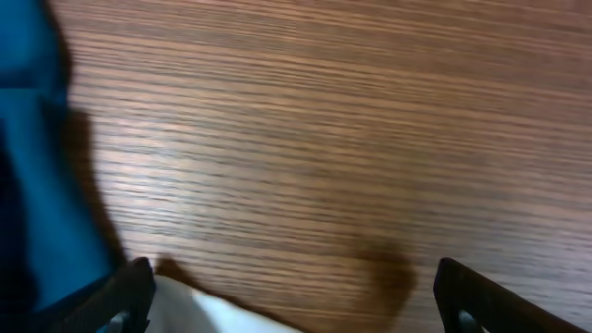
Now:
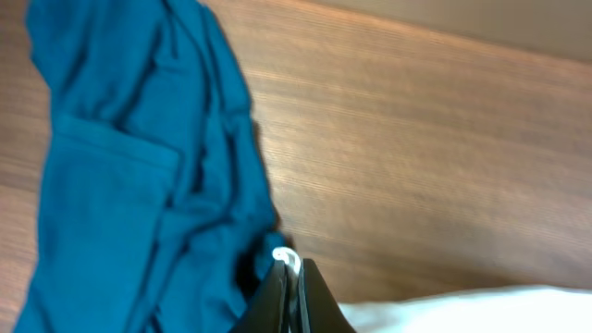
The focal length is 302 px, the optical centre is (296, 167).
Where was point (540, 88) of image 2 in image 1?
out of view
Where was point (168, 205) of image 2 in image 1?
out of view
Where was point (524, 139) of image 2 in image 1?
out of view
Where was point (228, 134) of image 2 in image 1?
out of view
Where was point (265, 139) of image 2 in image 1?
[107, 151]
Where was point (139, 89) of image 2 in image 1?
out of view
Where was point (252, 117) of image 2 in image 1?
[71, 96]
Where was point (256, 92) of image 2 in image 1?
[79, 35]
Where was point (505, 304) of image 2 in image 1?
out of view
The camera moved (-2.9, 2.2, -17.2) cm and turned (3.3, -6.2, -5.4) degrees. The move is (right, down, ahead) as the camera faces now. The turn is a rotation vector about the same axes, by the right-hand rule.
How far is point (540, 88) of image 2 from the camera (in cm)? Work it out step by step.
Same point in image 1: out of view, so can't triangulate
Depth ≈ 28.9 cm
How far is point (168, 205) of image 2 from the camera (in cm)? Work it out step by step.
Same point in image 1: out of view, so can't triangulate
Depth ≈ 25.8 cm
